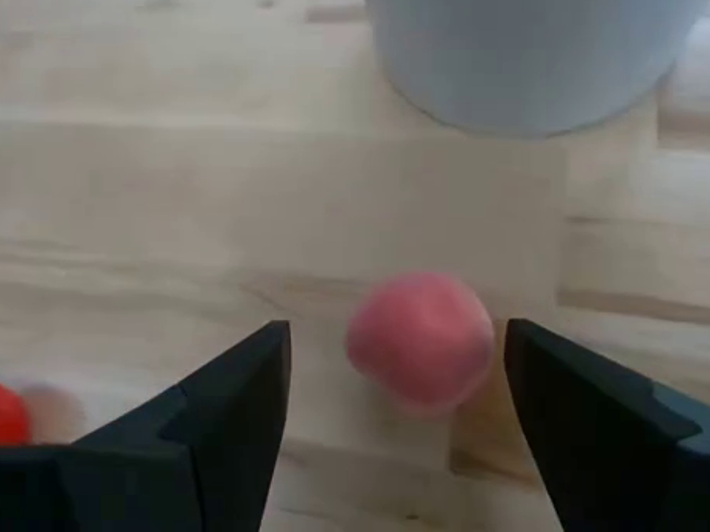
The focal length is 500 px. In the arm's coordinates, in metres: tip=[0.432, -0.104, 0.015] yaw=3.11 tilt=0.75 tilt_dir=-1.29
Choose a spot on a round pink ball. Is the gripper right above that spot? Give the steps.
Round pink ball: pixel (421, 341)
Where the gripper would land: (406, 339)
Error right in the image ≈ 0.004 m
Error up in the image ≈ -0.002 m
Image right, in the arm's axes = (cos(yaw), sin(yaw)) = (cos(3.11), sin(3.11)) = (-1.000, 0.032)
Image up, in the arm's axes = (-sin(yaw), cos(yaw)) = (-0.032, -1.000)
Move = error right · image right + error up · image up = 0.004 · (-1.000, 0.032) + (-0.002) · (-0.032, -1.000) = (-0.004, 0.002) m
Goal = tip + move = (0.432, -0.104) + (-0.004, 0.002) = (0.428, -0.102) m
Distance to move = √((-0.004)² + 0.002²) = 0.004 m
Lined up (within 0.02 m)? 0.004 < 0.02, so yes
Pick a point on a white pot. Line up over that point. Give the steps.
White pot: pixel (525, 54)
Where the gripper would land: (406, 339)
Error right in the image ≈ 0.030 m
Error up in the image ≈ 0.062 m
Image right, in the arm's axes = (cos(yaw), sin(yaw)) = (cos(3.11), sin(3.11)) = (-1.000, 0.032)
Image up, in the arm's axes = (-sin(yaw), cos(yaw)) = (-0.032, -1.000)
Move = error right · image right + error up · image up = 0.030 · (-1.000, 0.032) + 0.062 · (-0.032, -1.000) = (-0.032, -0.061) m
Goal = tip + move = (0.432, -0.104) + (-0.032, -0.061) = (0.400, -0.165) m
Distance to move = √((-0.032)² + (-0.061)²) = 0.069 m
Lined up before the move (within 0.02 m)? 0.069 ≥ 0.02, so no
